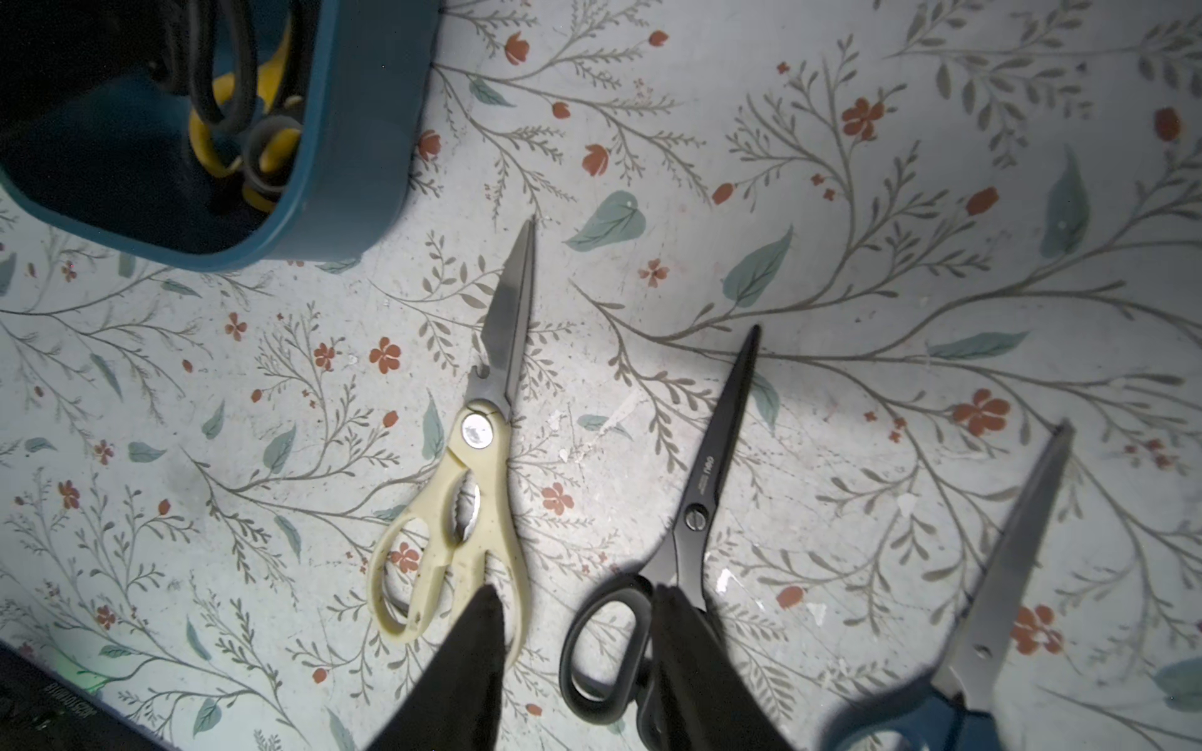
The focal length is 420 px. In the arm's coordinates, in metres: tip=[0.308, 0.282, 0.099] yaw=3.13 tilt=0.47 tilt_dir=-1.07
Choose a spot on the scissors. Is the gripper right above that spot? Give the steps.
Scissors: at (477, 444)
Where the gripper would land: (635, 480)
Offset right in the image ≈ -0.067 m
Offset up in the image ≈ 0.013 m
Image right, in the arm's axes = (cos(yaw), sin(yaw)) = (cos(3.13), sin(3.13)) = (-1.000, 0.012)
Image up, in the arm's axes = (-sin(yaw), cos(yaw)) = (-0.012, -1.000)
Move = offset right * image right + offset up * image up = -0.067 * (-1.000, 0.012) + 0.013 * (-0.012, -1.000) = (0.067, -0.014) m
Goal = tip + move = (0.308, 0.282) + (0.067, -0.014) = (0.375, 0.268) m
Length of the move = sqrt(0.067^2 + (-0.014)^2) = 0.068 m
Lined up (within 0.02 m)? 0.068 >= 0.02, so no
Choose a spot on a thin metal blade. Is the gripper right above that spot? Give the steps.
Thin metal blade: at (507, 319)
Where the gripper would land: (635, 480)
Offset right in the image ≈ -0.056 m
Offset up in the image ≈ 0.064 m
Image right, in the arm's axes = (cos(yaw), sin(yaw)) = (cos(3.13), sin(3.13)) = (-1.000, 0.012)
Image up, in the arm's axes = (-sin(yaw), cos(yaw)) = (-0.012, -1.000)
Move = offset right * image right + offset up * image up = -0.056 * (-1.000, 0.012) + 0.064 * (-0.012, -1.000) = (0.055, -0.065) m
Goal = tip + move = (0.308, 0.282) + (0.055, -0.065) = (0.363, 0.217) m
Length of the move = sqrt(0.055^2 + (-0.065)^2) = 0.085 m
Lined up (within 0.02 m)? 0.085 >= 0.02, so no
